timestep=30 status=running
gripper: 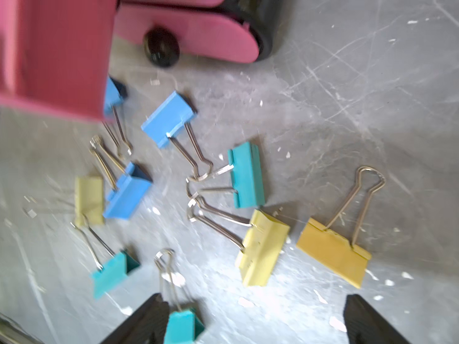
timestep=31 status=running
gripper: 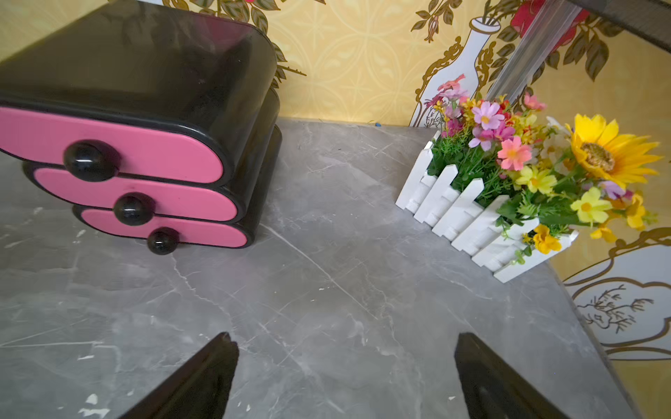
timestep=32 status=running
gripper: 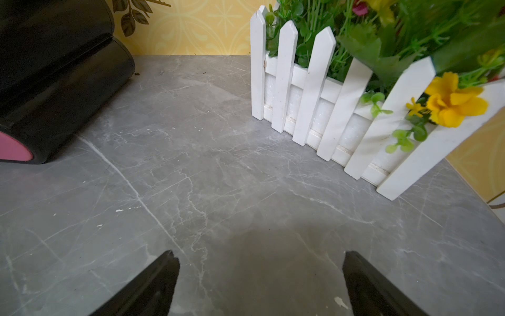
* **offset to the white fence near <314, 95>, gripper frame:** right: 57 mm, then up: 61 mm, then forward: 126 mm
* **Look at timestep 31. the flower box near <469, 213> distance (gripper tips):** 302 mm
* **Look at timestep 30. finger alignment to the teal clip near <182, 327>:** left: 64 mm, then down: 105 mm
